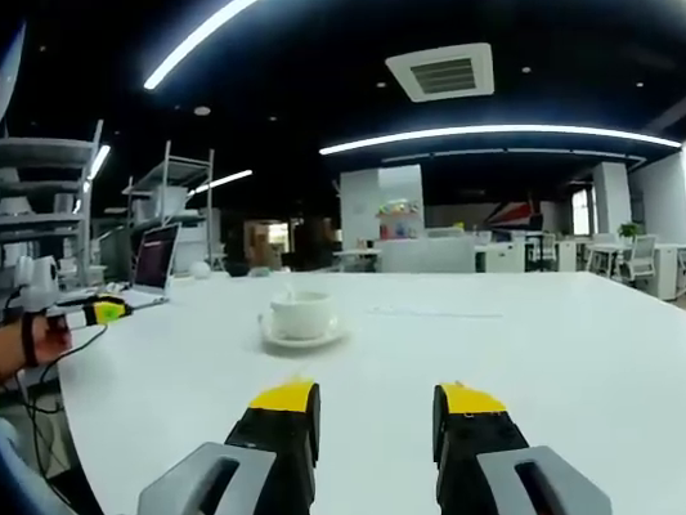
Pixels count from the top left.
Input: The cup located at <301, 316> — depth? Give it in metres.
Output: 0.375 m from the camera.
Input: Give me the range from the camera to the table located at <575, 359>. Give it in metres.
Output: About 0.225 m from the camera.
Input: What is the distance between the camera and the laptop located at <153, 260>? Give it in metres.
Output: The depth is 0.812 m.
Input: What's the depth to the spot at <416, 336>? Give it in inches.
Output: About 16.0 in from the camera.
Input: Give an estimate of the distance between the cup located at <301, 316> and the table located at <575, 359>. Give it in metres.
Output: approx 0.375 m
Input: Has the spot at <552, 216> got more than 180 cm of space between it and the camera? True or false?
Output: true
